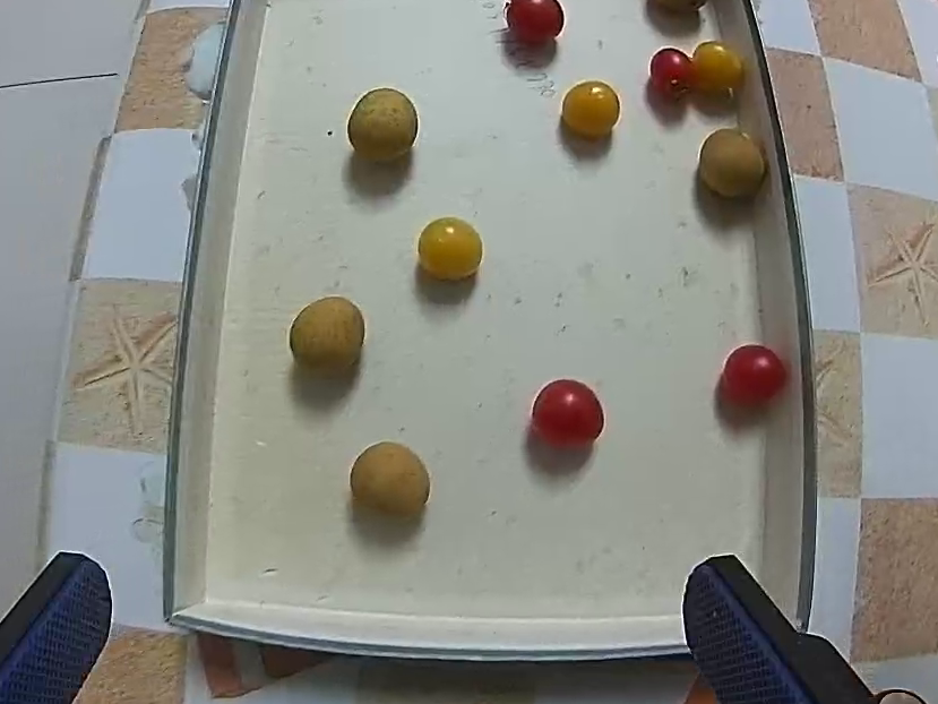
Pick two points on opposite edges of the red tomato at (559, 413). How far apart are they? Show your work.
Real size ≈ 2.3 cm
Edges: (532, 413), (602, 413)
Apparent size = 602 - 532 = 70 px
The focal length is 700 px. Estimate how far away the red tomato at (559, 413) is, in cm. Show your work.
Depth = focal length · real size / apparent size = 700 · 2.3 / 70 = 23.0 cm
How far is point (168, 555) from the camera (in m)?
0.208
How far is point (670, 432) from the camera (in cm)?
23.3
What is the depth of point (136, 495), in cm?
24.2
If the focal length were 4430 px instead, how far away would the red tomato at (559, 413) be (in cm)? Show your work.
Depth = focal length · real size / apparent size = 4430 · 2.3 / 70 = 145.6 cm
